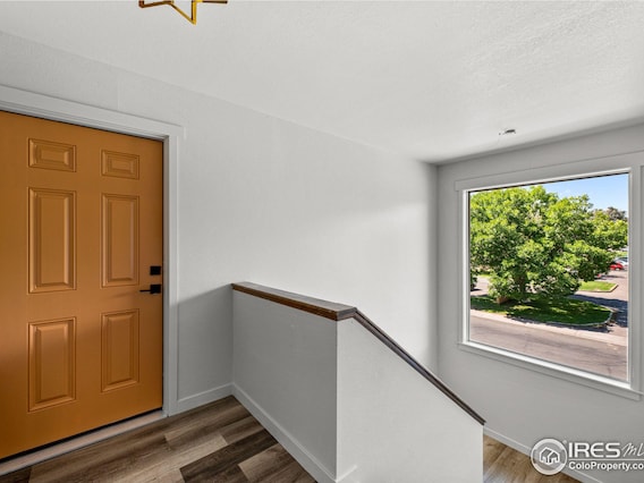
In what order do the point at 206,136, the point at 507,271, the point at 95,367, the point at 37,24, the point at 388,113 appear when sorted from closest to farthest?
the point at 37,24 → the point at 95,367 → the point at 206,136 → the point at 388,113 → the point at 507,271

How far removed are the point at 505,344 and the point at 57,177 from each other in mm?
4483

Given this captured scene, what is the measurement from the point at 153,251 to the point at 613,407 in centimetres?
416

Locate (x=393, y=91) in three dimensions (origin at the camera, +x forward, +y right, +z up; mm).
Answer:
(2156, 491, 1038)

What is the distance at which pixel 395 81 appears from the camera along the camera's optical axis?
2.02 meters

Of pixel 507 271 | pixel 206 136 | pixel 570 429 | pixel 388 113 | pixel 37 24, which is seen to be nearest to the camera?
pixel 37 24

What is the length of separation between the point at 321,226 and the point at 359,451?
1824mm

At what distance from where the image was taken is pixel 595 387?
3045 mm

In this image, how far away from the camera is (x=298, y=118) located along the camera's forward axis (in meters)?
2.60

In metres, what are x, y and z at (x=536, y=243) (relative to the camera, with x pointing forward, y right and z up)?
(3.62, 2.42, -0.02)

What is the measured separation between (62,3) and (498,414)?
4.98 metres

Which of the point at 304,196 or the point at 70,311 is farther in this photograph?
the point at 304,196

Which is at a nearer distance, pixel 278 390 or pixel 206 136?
pixel 278 390

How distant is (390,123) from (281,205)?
1.21 meters

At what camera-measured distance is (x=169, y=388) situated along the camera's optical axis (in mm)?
1936

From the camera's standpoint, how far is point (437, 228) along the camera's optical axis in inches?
168

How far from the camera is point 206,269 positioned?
2118 millimetres

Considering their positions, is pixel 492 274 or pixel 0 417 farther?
pixel 492 274

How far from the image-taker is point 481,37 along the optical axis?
5.28ft

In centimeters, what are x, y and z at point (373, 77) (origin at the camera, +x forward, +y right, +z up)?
(197, 32, 104)

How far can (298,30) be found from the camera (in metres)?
1.51

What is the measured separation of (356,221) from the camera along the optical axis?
3.23m

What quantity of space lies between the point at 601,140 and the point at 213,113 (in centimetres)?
347
